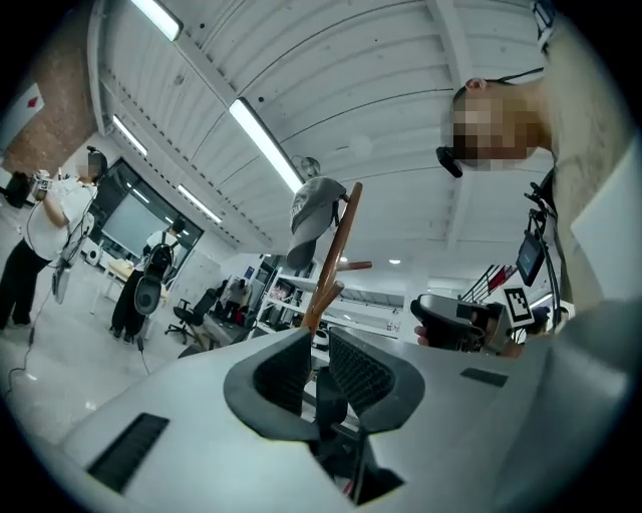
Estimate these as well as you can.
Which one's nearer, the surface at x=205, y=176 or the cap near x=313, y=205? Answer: the cap near x=313, y=205
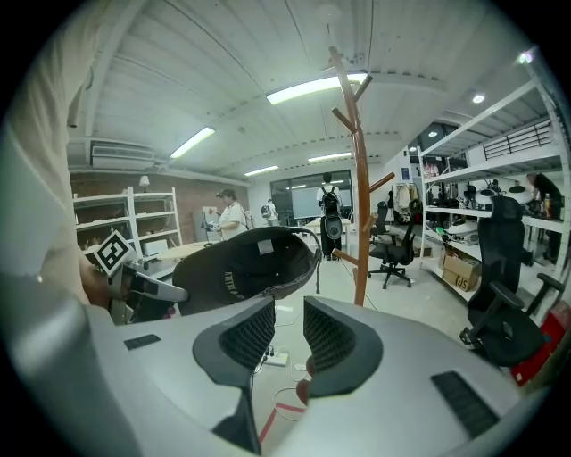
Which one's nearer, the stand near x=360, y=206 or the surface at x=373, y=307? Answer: the stand near x=360, y=206
